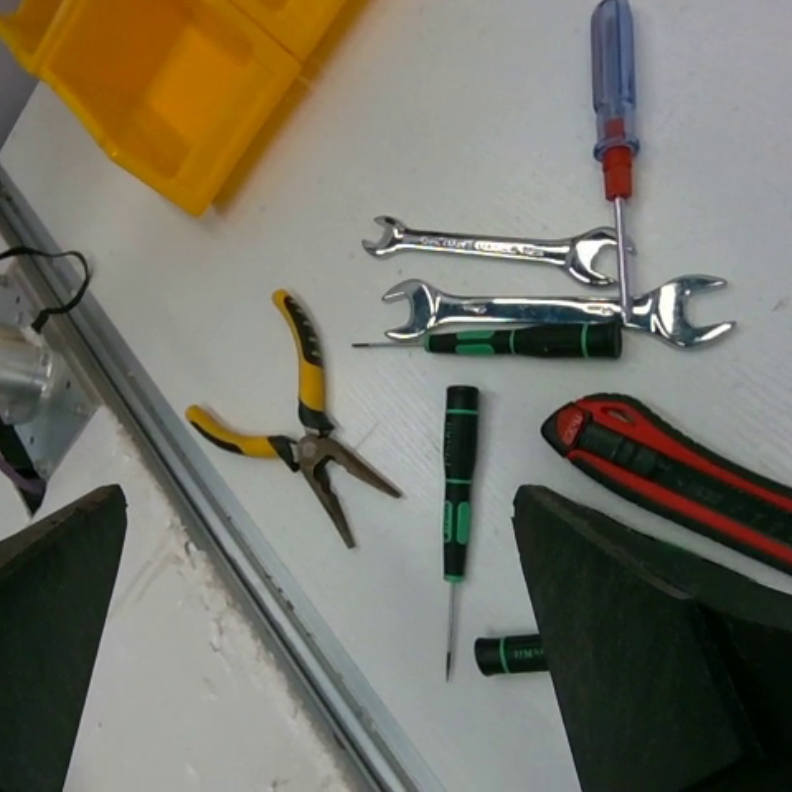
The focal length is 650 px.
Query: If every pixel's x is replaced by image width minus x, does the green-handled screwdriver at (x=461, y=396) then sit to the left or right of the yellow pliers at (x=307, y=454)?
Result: left
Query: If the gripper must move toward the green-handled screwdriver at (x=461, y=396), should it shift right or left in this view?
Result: right
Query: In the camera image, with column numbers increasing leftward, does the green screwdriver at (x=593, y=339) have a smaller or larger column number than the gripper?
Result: smaller
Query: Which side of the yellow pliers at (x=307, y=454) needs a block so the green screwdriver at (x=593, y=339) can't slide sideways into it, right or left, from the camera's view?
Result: right
